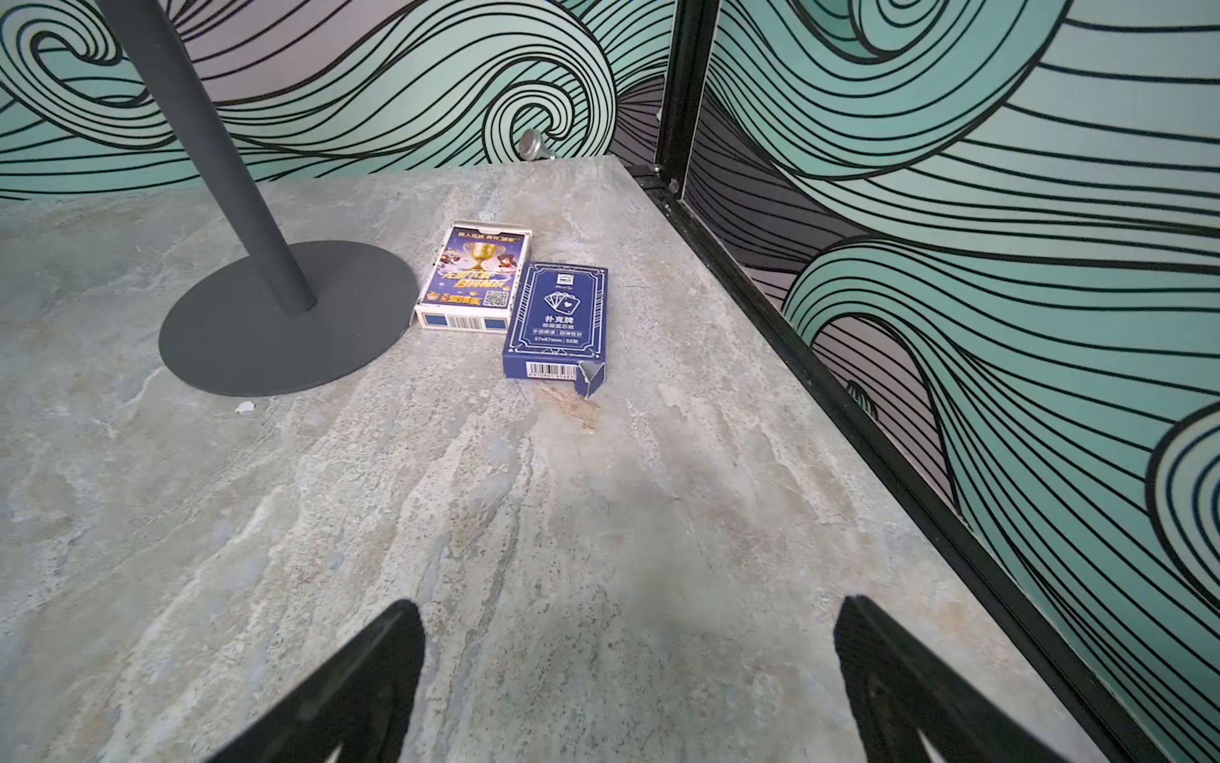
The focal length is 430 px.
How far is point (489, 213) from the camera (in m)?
0.381
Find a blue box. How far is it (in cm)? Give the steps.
Location: (556, 332)
Endpoints: (514, 312), (604, 335)
Span in the image = √((604 − 514)² + (335 − 312)²) = 93 px
Physical span ≈ 6.1 cm
Distance from the camera = focal length × physical span ÷ span in the image = 430 × 6.1 ÷ 93 = 28.2 cm
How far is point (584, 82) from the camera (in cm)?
44.2
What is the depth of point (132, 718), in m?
0.146
